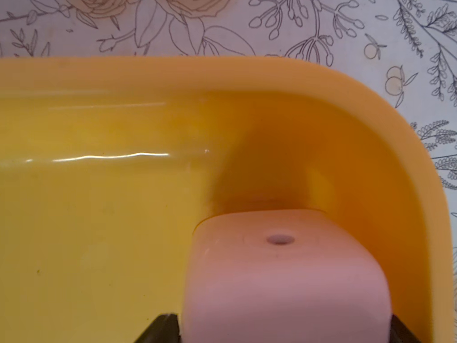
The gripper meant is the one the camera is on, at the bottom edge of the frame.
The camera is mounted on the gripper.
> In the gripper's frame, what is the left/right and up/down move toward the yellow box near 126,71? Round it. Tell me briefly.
Move 0.03 m left and 0.07 m up.
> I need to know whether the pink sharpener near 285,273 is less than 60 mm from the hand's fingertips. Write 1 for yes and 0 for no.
1
